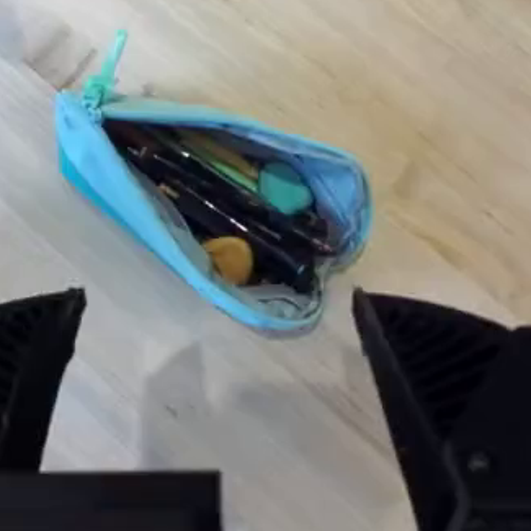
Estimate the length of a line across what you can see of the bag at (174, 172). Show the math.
Physical span ≈ 23.2 cm
Edges: (54, 108), (347, 266)
Span in the image = √((347 - 54)² + (266 - 108)²) = 333 px
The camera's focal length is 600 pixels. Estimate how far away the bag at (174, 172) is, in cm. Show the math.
Distance = focal length × physical span / span in the image = 600 × 23.2 / 333 = 41.8 cm
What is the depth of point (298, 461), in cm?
41.2
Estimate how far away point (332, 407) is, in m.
0.417
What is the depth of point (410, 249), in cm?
43.6
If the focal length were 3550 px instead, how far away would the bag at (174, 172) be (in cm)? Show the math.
Distance = focal length × physical span / span in the image = 3550 × 23.2 / 333 = 247.3 cm
